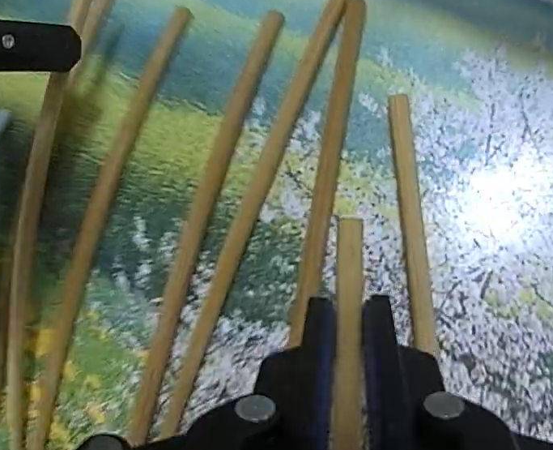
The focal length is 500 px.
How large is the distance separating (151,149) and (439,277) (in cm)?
12.3

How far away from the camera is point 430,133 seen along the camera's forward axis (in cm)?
16.6

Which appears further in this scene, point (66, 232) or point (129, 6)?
point (129, 6)

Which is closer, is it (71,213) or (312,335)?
(312,335)

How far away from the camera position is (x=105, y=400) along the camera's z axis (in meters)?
0.18

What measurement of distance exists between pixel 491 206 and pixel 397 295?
0.04 meters

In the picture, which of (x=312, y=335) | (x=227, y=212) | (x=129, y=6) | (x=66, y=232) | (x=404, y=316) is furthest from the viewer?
(x=129, y=6)

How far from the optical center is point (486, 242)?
0.15 m

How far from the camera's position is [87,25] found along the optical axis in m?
0.23

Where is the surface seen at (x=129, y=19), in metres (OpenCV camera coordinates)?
(-0.075, -0.098, 0.223)

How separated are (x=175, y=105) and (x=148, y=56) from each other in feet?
0.11

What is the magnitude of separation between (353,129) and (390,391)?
110mm

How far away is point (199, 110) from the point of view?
19.7cm

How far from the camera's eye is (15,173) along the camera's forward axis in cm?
22.1

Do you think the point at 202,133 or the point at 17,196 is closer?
the point at 202,133

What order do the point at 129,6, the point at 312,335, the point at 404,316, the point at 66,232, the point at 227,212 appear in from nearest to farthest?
the point at 312,335 → the point at 404,316 → the point at 227,212 → the point at 66,232 → the point at 129,6

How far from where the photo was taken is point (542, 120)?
15.4 centimetres

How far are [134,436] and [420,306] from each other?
11.6cm

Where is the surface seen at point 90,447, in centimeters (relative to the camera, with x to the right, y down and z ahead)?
(-3.2, 3.7, 7.3)

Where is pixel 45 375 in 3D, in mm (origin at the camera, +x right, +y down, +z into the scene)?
(-100, 65, 191)

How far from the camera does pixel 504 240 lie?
0.15 meters

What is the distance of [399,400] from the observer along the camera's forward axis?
85mm

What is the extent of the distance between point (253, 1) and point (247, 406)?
177 mm
